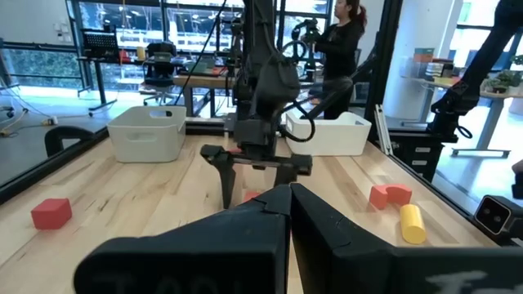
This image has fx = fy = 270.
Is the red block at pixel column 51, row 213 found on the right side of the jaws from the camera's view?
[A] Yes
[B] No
B
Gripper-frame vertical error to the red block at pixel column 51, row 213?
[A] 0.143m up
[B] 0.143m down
B
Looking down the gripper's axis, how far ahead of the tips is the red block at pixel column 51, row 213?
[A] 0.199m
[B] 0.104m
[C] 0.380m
A
